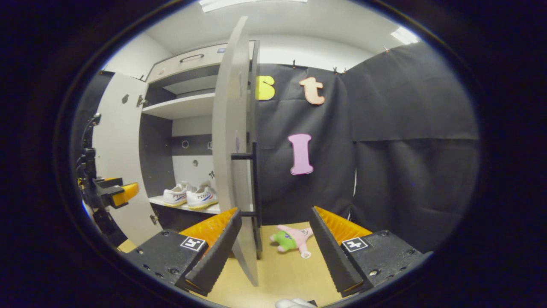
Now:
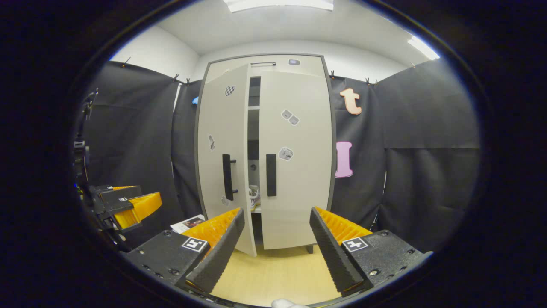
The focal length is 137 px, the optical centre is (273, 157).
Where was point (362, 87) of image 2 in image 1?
[327, 76]
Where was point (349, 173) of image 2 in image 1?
[309, 169]
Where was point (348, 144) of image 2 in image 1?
[307, 137]
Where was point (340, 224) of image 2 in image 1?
on the gripper
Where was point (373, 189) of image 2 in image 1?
[340, 187]
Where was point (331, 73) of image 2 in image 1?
[292, 63]
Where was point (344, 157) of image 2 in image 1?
[301, 152]
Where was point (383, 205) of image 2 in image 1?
[355, 206]
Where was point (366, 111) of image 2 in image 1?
[330, 100]
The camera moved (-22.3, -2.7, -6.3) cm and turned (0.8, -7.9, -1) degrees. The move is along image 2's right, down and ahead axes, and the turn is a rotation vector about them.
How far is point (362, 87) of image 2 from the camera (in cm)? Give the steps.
Same point in image 1: (327, 76)
Lens distortion: too large to triangulate
Estimated depth ≈ 92.5 cm
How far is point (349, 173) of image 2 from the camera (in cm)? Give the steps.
Same point in image 1: (309, 169)
Lens distortion: too large to triangulate
Estimated depth ≈ 97.4 cm
